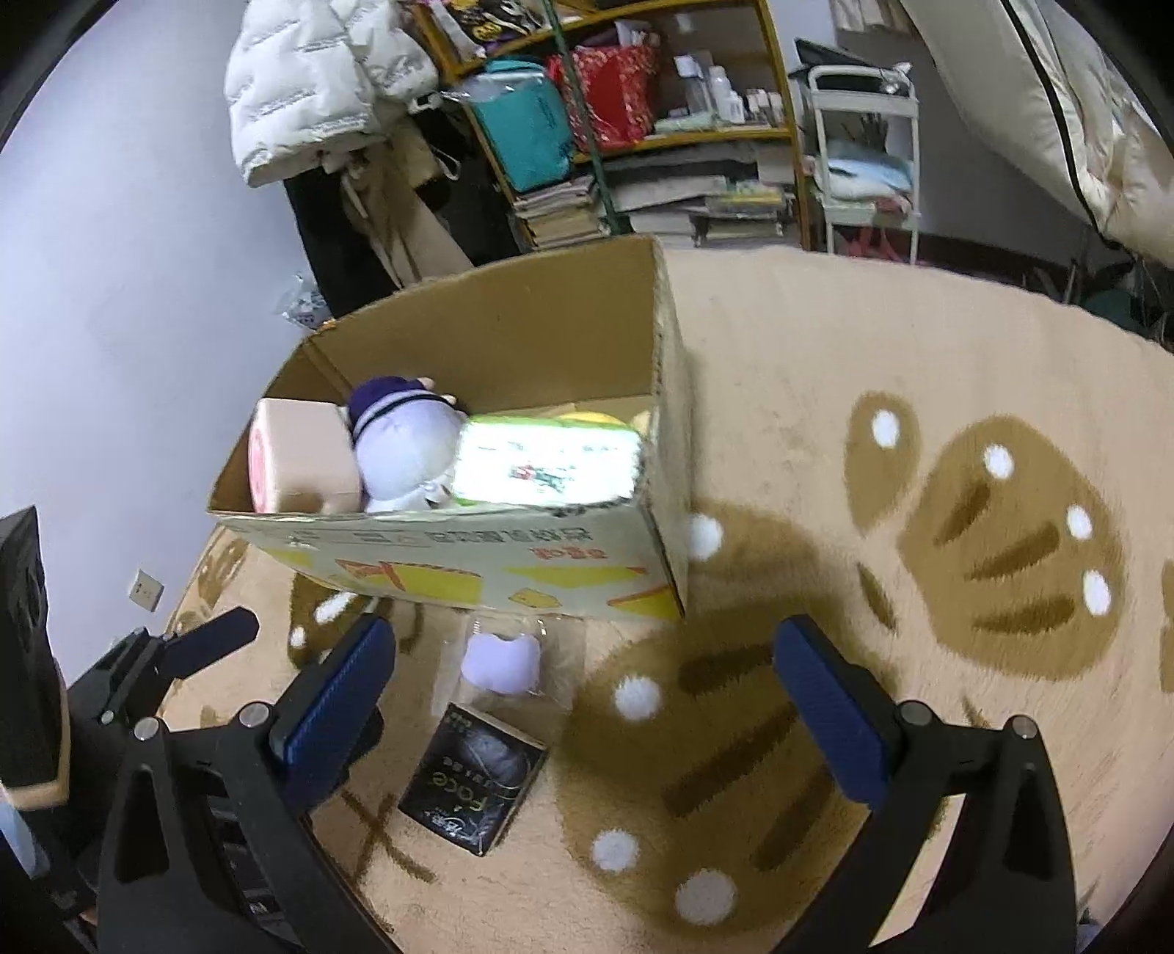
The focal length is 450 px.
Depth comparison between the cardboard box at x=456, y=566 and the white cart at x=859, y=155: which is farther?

It's the white cart.

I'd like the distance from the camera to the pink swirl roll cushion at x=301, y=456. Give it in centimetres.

Depth: 19.0 centimetres.

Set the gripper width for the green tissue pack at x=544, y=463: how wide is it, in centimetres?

Roughly 2.6 centimetres.

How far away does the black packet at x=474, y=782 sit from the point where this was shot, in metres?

Maybe 0.162 metres.

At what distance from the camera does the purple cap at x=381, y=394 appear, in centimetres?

Depth: 23.8 centimetres.

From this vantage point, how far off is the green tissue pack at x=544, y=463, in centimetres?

I'd estimate 12.8 centimetres.

